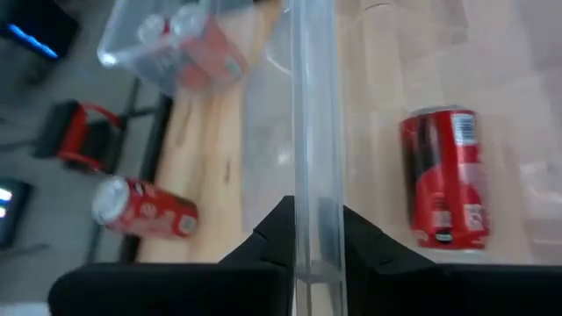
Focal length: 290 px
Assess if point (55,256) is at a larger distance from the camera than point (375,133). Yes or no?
Yes.
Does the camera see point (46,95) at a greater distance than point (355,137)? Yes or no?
Yes.
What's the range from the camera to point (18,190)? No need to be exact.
Approx. 2.1 metres.
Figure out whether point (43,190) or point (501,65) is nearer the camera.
Point (501,65).
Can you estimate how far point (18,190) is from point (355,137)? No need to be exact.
Approx. 2.7 metres.
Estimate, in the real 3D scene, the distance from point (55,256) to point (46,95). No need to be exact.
Approx. 1.7 metres.
